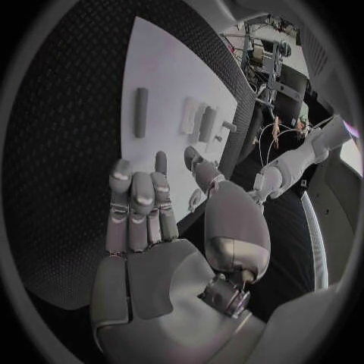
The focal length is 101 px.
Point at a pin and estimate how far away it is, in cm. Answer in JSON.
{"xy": [142, 111], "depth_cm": 10.5}
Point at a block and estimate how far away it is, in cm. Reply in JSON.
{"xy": [206, 124], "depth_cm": 18.5}
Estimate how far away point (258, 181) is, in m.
0.285
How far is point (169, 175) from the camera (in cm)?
21.0
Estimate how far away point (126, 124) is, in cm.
11.1
